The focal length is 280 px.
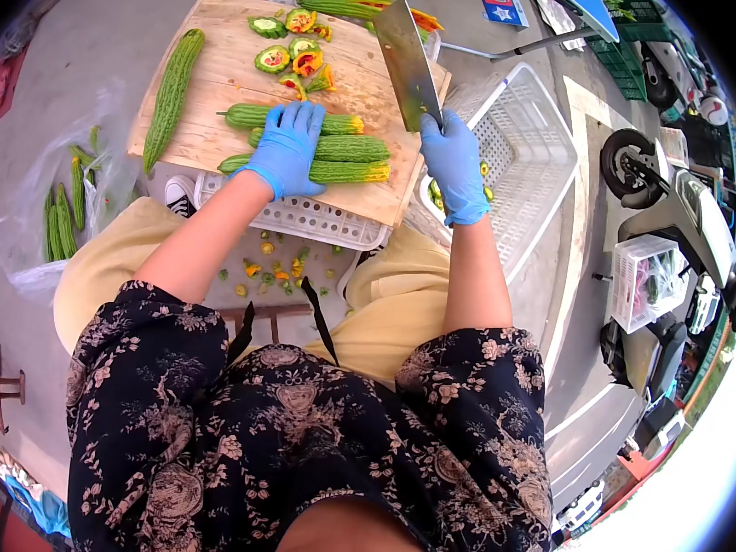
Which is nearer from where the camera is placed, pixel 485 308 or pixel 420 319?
pixel 485 308

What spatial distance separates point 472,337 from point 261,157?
34.6cm

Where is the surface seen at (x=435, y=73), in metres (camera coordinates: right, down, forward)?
(0.133, -0.383, 0.423)

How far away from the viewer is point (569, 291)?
1.230 meters

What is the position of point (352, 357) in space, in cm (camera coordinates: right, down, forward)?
(-2.4, 13.0, 43.7)

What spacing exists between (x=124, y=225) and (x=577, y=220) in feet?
5.556

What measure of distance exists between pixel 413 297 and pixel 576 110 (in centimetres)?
136.8

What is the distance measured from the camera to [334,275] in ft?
2.790

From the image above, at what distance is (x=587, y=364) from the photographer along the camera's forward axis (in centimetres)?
152.6

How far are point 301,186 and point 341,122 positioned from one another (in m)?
0.120

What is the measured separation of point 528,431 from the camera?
0.701 ft

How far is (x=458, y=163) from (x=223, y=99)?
369 mm

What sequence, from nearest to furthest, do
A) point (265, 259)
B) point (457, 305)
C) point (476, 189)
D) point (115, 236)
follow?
1. point (476, 189)
2. point (457, 305)
3. point (115, 236)
4. point (265, 259)

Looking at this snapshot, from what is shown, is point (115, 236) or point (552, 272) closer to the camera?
point (115, 236)

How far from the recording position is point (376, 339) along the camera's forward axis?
0.430 m

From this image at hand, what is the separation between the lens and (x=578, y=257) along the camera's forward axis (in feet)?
3.874

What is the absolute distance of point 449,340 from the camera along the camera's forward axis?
32.2cm

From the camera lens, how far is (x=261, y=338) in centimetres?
79.3

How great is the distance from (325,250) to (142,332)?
0.642 meters

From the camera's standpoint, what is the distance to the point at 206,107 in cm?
34.1

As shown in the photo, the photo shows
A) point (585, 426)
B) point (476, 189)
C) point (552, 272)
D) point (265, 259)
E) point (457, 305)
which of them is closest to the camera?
point (476, 189)

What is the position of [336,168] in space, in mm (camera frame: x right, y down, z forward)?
(-45, -160, 397)
